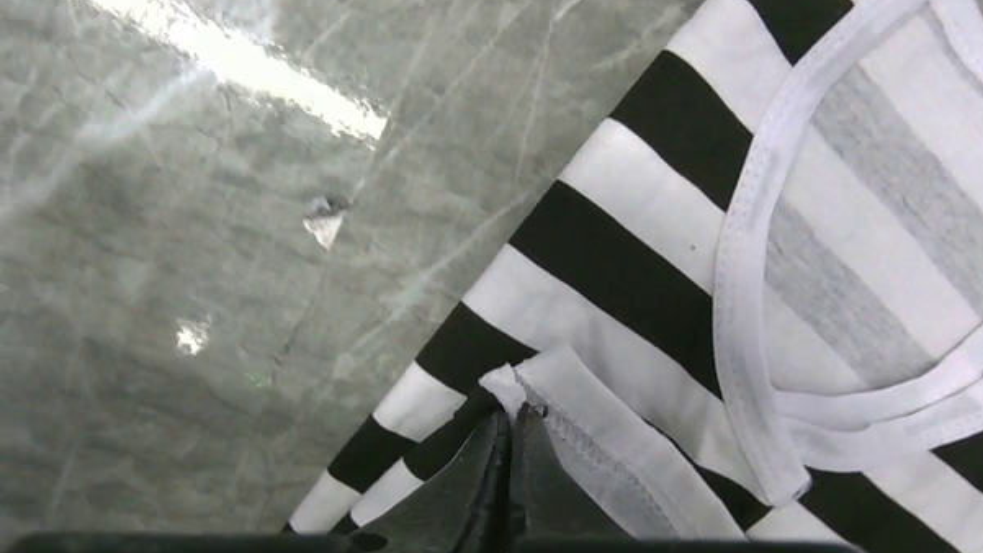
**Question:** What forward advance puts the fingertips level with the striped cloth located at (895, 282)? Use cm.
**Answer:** 5.4 centimetres or so.

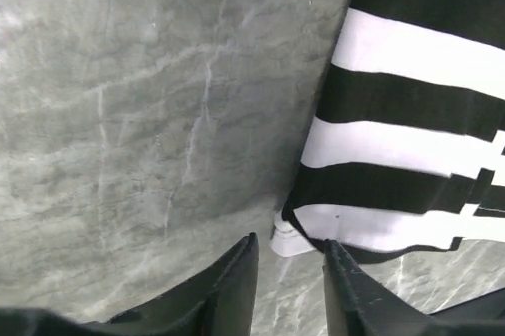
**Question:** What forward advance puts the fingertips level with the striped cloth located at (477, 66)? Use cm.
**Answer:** 5.9 centimetres or so.

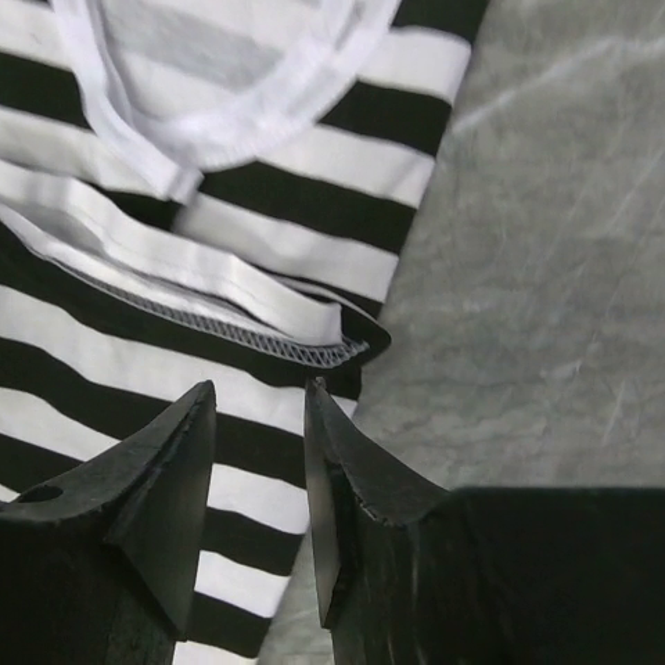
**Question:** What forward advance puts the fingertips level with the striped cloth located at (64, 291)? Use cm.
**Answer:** 5.0 centimetres or so.

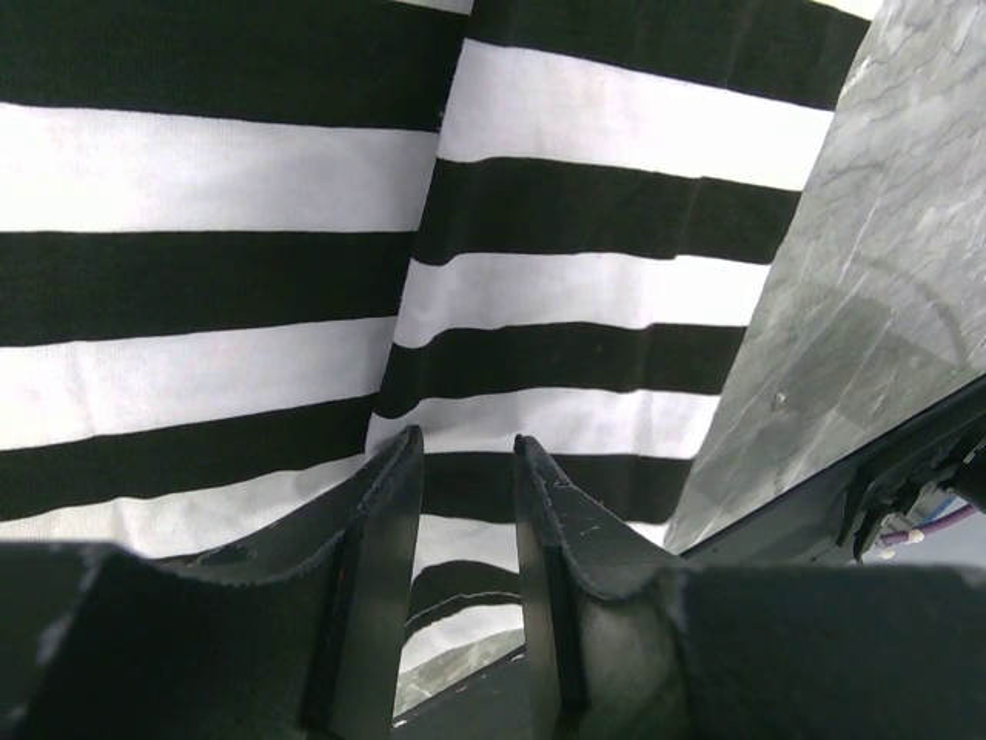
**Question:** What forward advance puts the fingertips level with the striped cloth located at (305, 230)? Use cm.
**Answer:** 0.9 centimetres or so.

